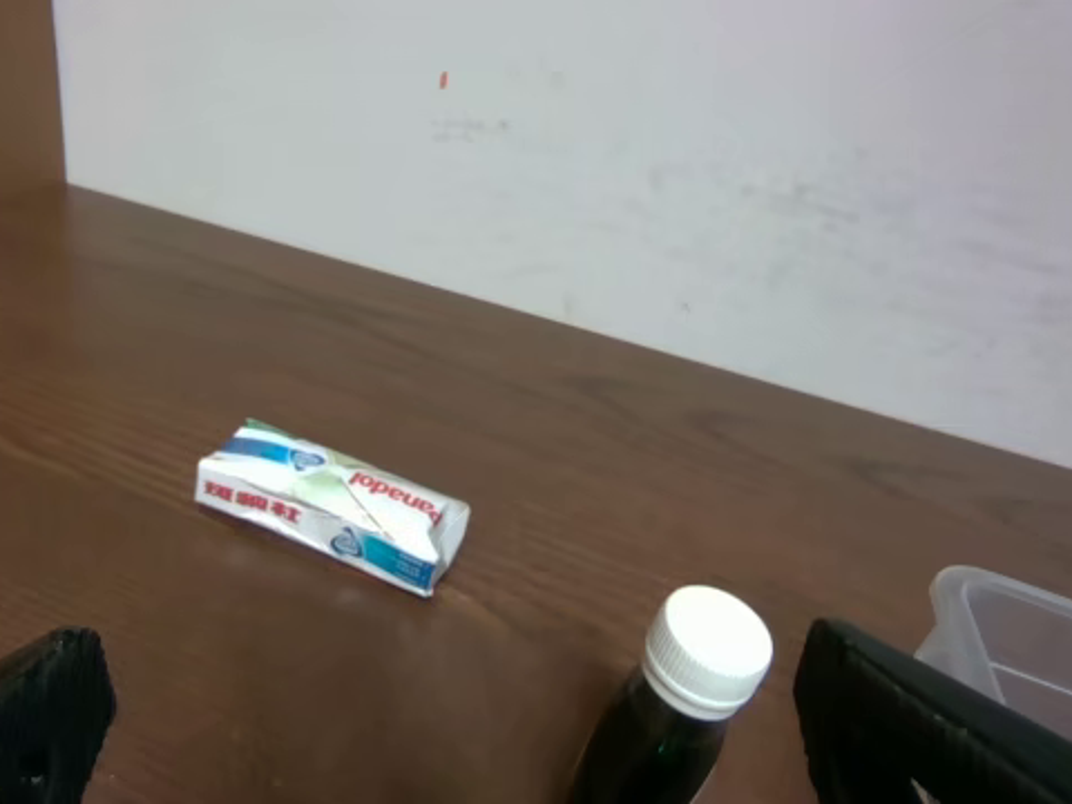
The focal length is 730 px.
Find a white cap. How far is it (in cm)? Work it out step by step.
Pixel: (711, 644)
Endpoints: (673, 707), (737, 600)
Apparent size = sqrt((737 - 673)^2 + (707 - 600)^2) = 125 px
Actual size: about 3.4 cm
Distance = focal length * actual size / apparent size = 730 * 3.4 / 125 = 19.9 cm
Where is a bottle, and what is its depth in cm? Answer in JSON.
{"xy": [651, 749], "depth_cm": 19.3}
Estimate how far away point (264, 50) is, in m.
0.572
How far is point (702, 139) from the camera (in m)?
0.516
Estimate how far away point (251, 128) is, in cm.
60.7
